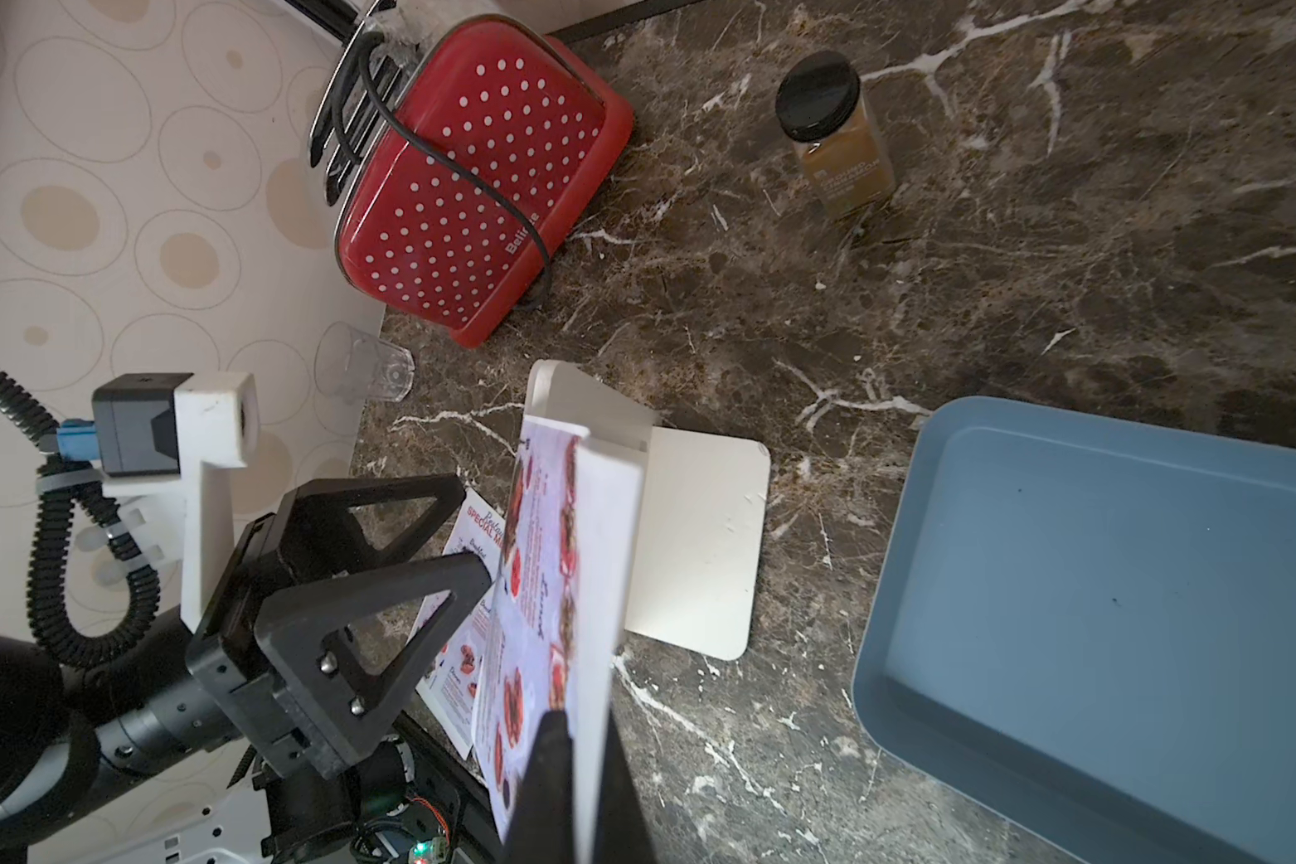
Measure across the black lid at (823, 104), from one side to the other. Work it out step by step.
Real size: about 4.3 cm
Edge pixels: (792, 68), (840, 125)
Apparent size = sqrt((840 - 792)^2 + (125 - 68)^2) = 75 px
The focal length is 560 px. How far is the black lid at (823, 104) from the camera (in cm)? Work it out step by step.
Distance from the camera = focal length * real size / apparent size = 560 * 4.3 / 75 = 32.1 cm
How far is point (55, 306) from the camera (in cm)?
56.5
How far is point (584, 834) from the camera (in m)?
0.067
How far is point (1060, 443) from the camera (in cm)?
30.1
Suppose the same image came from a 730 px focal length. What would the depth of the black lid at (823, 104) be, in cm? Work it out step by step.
Distance from the camera = focal length * real size / apparent size = 730 * 4.3 / 75 = 41.9 cm
